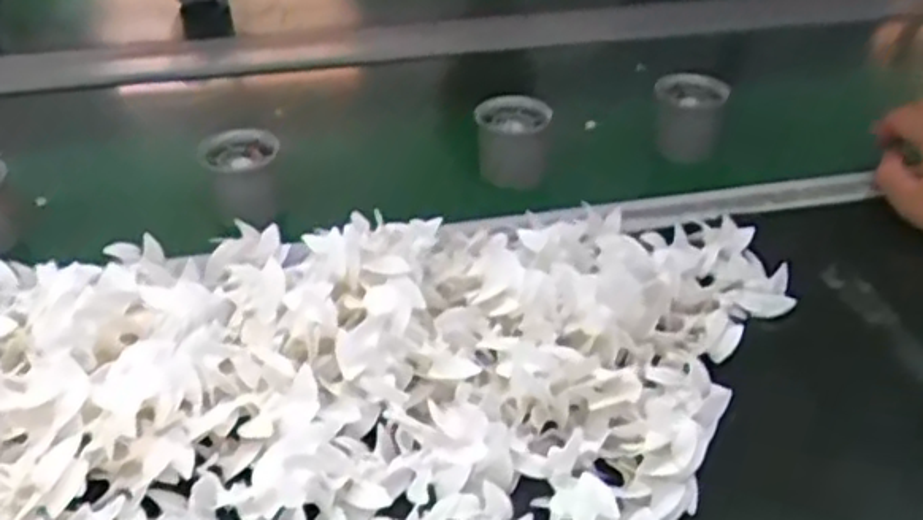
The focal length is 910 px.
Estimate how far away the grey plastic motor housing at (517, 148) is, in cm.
70.2
